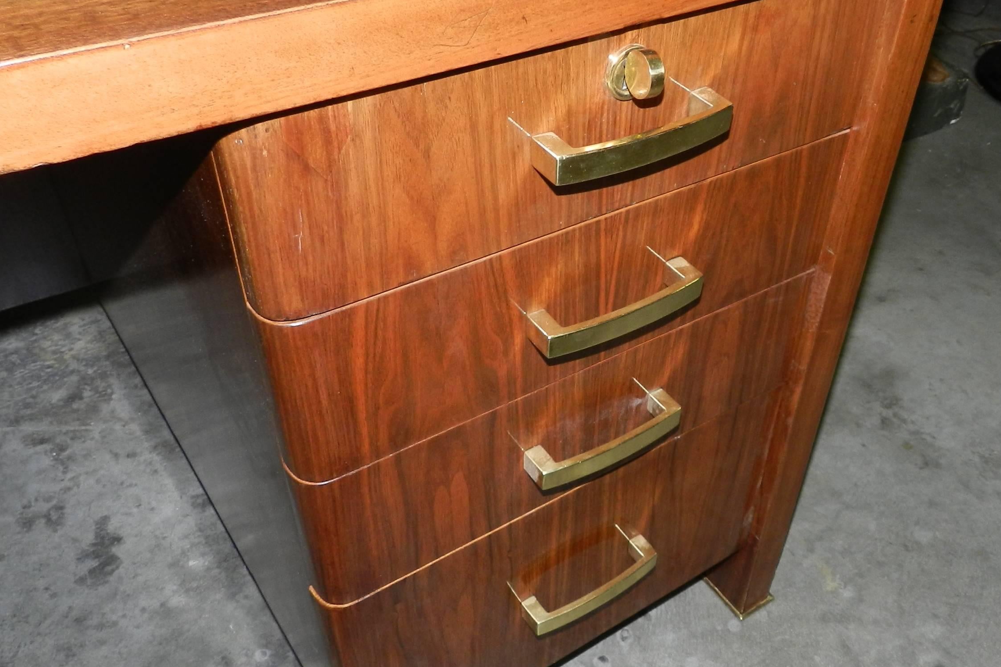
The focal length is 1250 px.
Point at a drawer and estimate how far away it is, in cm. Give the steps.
Position in the image: (483, 171)
Endpoints: (233, 235), (862, 37)
Span in the image = √((862 − 233)² + (235 − 37)²) = 659 px
True span ≈ 37.2 cm
Distance = focal length × true span / span in the image = 1250 × 37.2 / 659 = 70.6 cm
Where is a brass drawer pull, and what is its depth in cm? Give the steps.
Position in the image: (631, 147)
Endpoints: (534, 170), (730, 114)
Span in the image = √((730 − 534)² + (170 − 114)²) = 204 px
True span ≈ 11.7 cm
Distance = focal length × true span / span in the image = 1250 × 11.7 / 204 = 71.7 cm
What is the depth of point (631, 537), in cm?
96.8
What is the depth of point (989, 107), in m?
1.948
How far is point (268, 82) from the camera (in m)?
0.619
